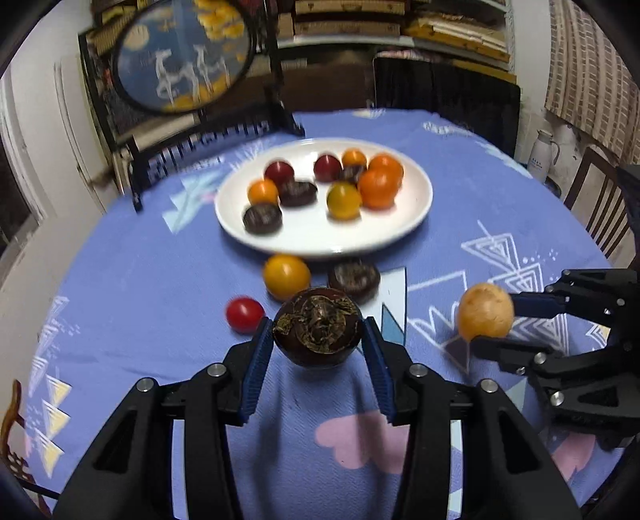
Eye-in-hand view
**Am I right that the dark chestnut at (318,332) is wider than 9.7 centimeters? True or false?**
false

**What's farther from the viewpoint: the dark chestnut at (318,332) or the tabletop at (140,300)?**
tabletop

